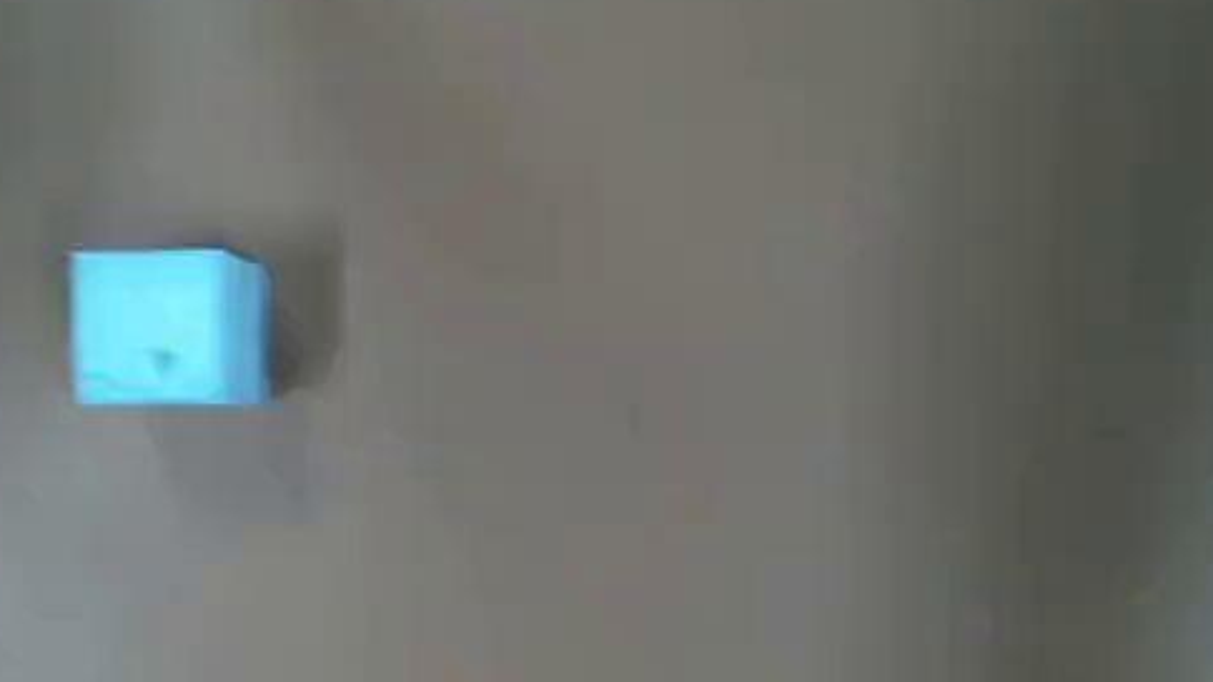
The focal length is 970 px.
Question: camera to the blue block seen at (169, 322) distance pls
Answer: ~37.6 cm

Question: For my lab report, what is the width of the blue block seen at (169, 322)?
Answer: ~7.9 cm

